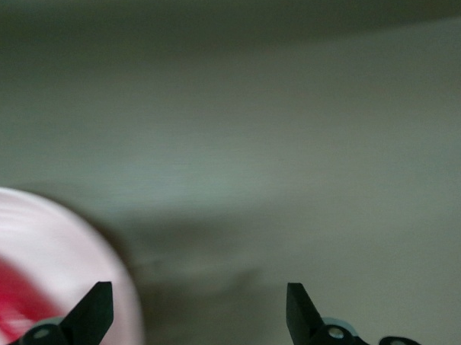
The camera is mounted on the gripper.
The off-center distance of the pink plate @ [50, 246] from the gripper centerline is ten centimetres to the left.
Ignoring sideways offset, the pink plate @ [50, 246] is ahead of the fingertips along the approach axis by three centimetres.
